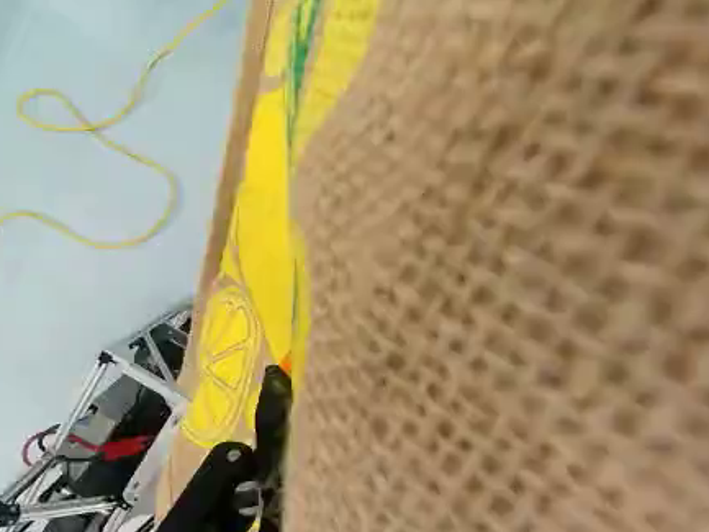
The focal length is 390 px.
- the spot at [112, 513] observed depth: 749mm
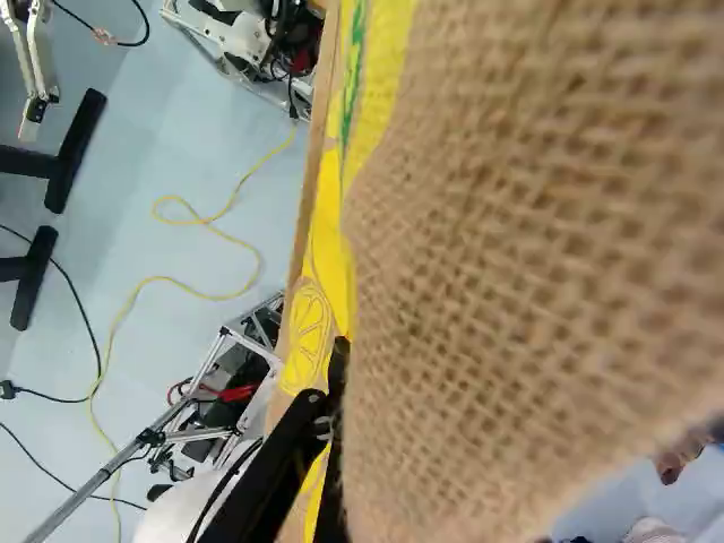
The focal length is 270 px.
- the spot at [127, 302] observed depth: 1273mm
